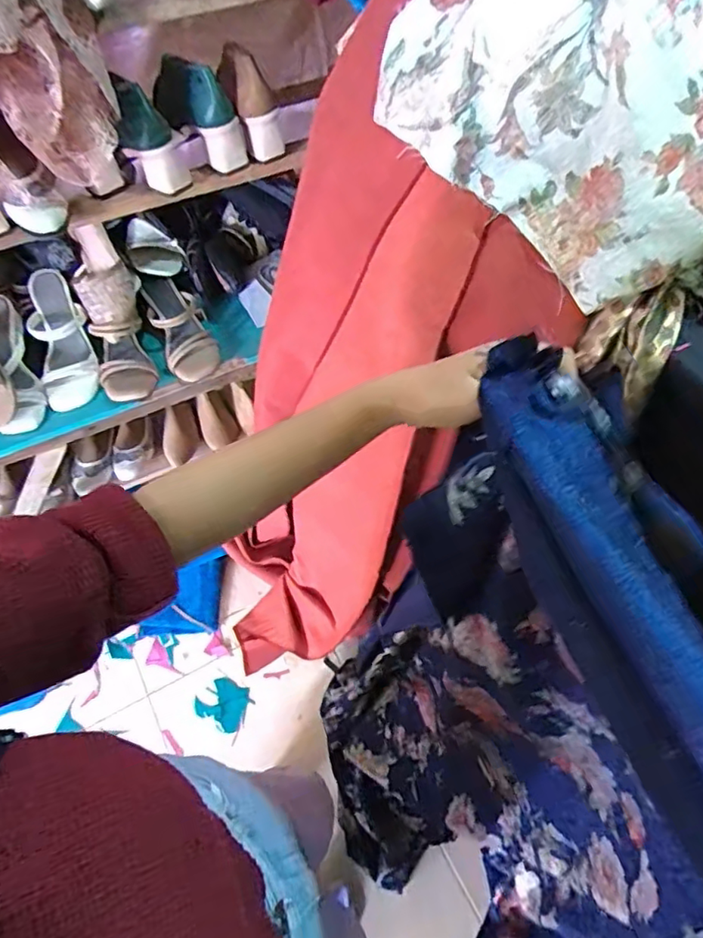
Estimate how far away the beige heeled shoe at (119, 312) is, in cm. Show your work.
Edges: (89, 224), (139, 400)
Real span parallel to the image plane: about 29.0 cm
Apparent span = sqrt((139 - 89)^2 + (400 - 224)^2) = 183 px
Focal length: about 590 px
Distance from the camera = focal length * real span / apparent span = 590 * 29.0 / 183 = 93.5 cm
